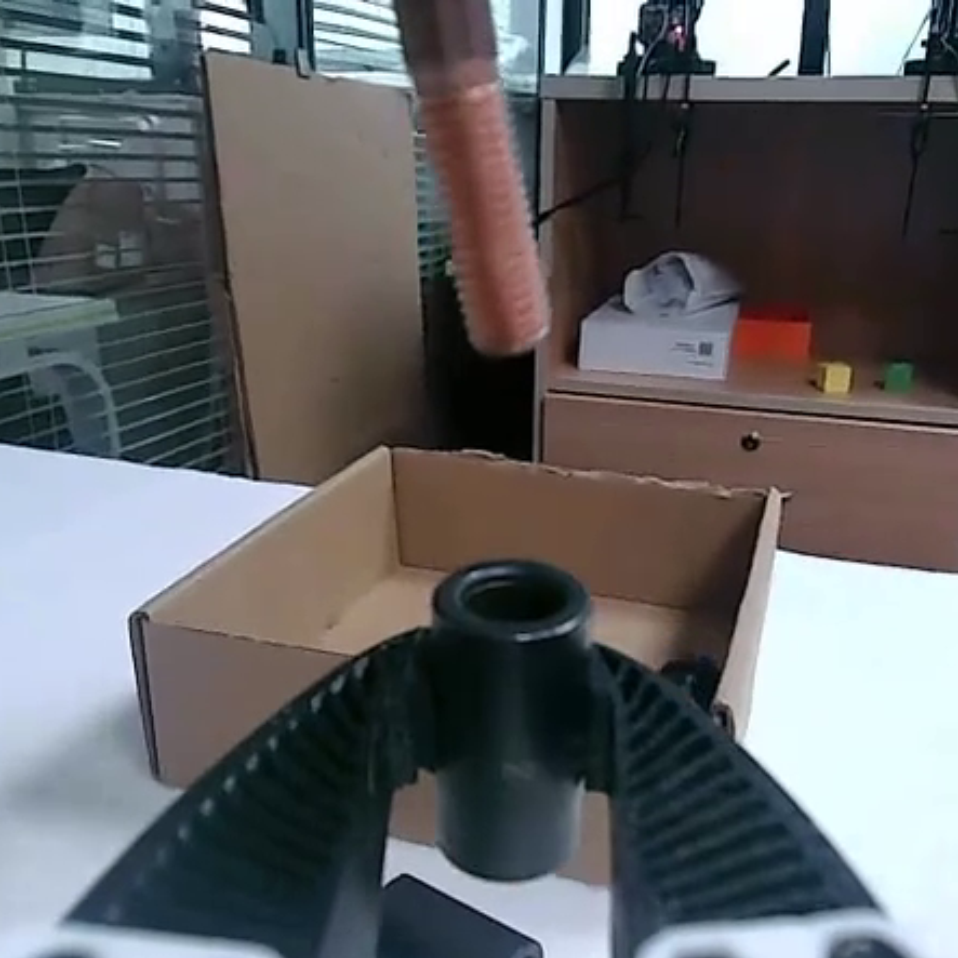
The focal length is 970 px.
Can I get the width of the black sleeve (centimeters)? 1.8
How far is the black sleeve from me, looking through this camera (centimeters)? 11.7
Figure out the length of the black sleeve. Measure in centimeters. 4.0
